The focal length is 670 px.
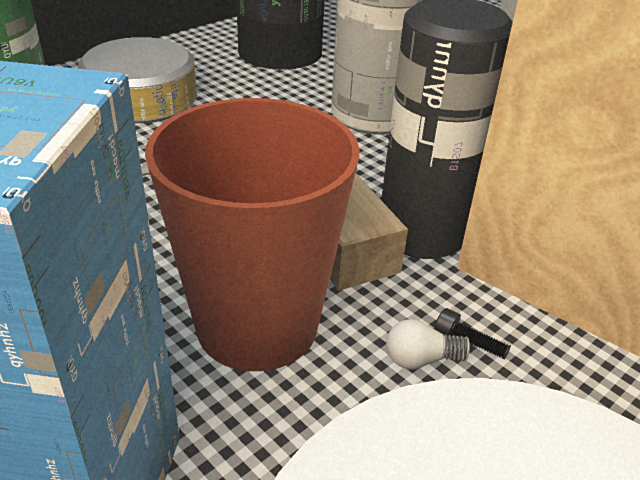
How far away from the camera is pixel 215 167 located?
313 millimetres

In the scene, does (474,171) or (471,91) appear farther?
(474,171)

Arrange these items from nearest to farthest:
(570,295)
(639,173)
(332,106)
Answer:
(639,173) → (570,295) → (332,106)

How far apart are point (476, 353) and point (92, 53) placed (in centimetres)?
36.0

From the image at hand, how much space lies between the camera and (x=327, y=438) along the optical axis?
268 mm

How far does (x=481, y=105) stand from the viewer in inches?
12.64

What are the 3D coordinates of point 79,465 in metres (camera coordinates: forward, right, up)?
(0.182, -0.066, -0.062)

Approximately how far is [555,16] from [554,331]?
0.15 meters

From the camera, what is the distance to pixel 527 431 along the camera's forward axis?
0.916 feet

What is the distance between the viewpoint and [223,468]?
0.890 feet

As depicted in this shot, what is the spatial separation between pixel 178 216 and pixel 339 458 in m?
0.11

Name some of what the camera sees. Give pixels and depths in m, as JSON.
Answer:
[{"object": "can", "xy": [149, 74], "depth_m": 0.476}, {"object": "bulb", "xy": [423, 345], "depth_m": 0.303}]

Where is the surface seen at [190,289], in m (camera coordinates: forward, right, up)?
(0.287, -0.056, -0.021)

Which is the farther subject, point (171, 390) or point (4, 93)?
point (171, 390)

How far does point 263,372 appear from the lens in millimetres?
312

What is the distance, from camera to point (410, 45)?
314 mm

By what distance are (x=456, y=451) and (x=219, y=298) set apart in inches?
4.56

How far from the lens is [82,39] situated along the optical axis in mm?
893
